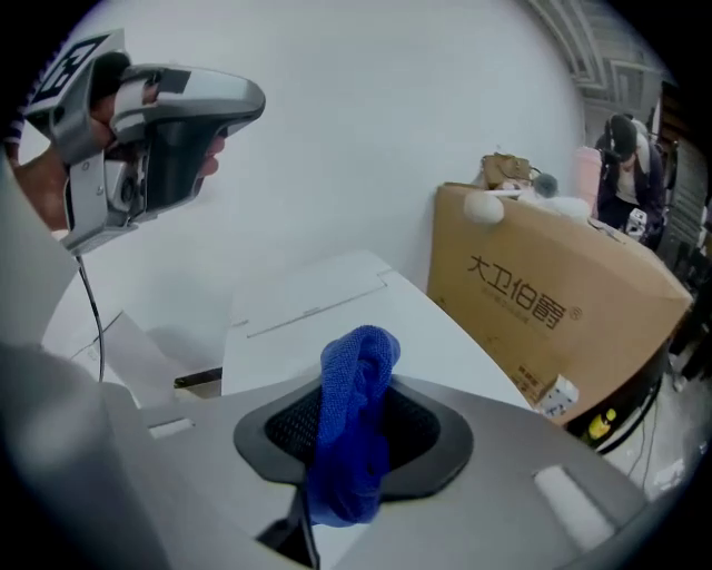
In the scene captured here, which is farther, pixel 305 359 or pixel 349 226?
pixel 349 226

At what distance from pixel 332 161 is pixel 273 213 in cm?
25.3

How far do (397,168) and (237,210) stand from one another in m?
0.571

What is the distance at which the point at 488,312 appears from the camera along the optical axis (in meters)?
0.519

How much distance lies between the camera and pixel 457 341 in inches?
9.31

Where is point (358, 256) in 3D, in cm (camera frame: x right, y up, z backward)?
(0.3, 8.7, -49.9)

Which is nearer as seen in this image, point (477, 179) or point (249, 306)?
point (249, 306)

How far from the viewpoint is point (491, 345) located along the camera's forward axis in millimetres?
532

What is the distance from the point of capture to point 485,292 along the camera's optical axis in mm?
514

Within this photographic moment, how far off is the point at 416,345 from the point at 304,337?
0.192 m

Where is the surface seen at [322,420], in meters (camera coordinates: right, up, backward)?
(-0.019, -0.071, -0.074)

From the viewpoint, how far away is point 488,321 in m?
0.525

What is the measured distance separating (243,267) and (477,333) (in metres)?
0.945

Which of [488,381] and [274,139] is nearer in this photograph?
[488,381]

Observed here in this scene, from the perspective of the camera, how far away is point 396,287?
14.27 inches

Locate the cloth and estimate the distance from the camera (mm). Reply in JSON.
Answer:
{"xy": [353, 433], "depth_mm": 77}

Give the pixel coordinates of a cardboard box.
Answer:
(557,294)

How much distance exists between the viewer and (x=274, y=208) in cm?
48.4

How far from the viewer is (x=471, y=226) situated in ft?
1.628

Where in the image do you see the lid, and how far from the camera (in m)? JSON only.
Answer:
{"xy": [323, 288], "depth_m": 0.395}
